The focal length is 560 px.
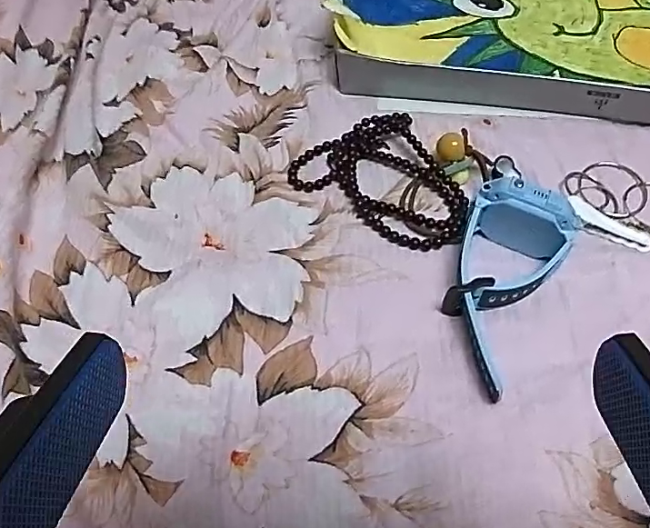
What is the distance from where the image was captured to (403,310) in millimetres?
264

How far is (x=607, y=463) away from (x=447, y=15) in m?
0.367

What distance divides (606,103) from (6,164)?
1.328 feet

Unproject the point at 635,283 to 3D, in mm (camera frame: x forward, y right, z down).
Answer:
(263, 162, 15)

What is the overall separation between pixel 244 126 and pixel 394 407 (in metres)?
0.211

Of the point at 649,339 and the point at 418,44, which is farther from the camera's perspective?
the point at 418,44

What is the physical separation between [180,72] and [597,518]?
15.18 inches

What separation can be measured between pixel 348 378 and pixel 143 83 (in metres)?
0.271

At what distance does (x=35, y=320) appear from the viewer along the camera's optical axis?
26.6cm

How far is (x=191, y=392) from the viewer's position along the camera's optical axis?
24.4 cm

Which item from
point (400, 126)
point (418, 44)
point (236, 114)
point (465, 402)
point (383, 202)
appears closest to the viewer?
point (465, 402)

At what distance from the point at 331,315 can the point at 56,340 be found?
14.0 centimetres

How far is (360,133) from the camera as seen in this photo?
0.336 metres

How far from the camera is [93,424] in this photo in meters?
0.100

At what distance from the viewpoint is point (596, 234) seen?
0.286 m

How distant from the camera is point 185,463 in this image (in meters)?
0.222

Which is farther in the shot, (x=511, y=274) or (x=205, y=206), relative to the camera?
(x=205, y=206)

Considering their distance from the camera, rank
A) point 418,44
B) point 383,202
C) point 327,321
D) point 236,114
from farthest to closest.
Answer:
point 418,44 > point 236,114 > point 383,202 > point 327,321

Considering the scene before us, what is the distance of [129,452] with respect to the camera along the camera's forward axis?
225 mm

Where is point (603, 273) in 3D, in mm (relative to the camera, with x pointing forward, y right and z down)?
(268, 145, 9)

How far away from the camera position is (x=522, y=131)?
340 mm

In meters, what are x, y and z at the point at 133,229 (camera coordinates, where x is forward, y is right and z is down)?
(0.295, -0.106, -0.017)
